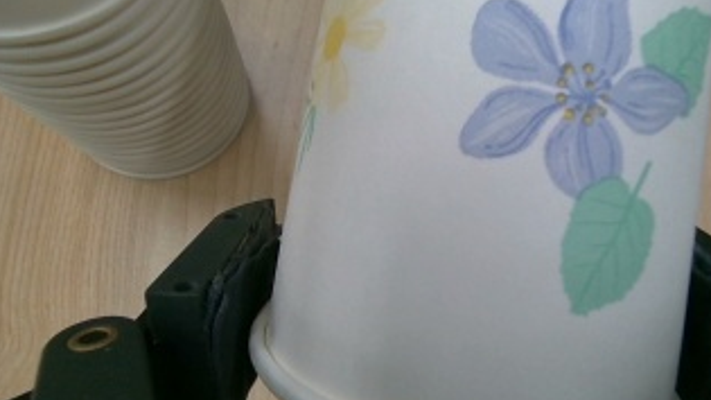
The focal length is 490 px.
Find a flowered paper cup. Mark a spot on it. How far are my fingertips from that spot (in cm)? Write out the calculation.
Where the fingertips would meet: pixel (436, 235), depth ≈ 11.2 cm
Flowered paper cup: pixel (479, 236), depth ≈ 6.2 cm
Forward = object depth - fingertip depth = 6.2 - 11.2 = -5.0 cm
Right of the fingertips ≈ 0.1 cm
Down from the fingertips ≈ -0.1 cm
Total distance = sqrt(forward^2 + right^2 + down^2) = sqrt((-5.0)^2 + 0.1^2 + (-0.1)^2) = 5.0 cm
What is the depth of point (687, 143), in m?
0.07
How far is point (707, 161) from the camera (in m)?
0.22
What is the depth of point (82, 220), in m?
0.19
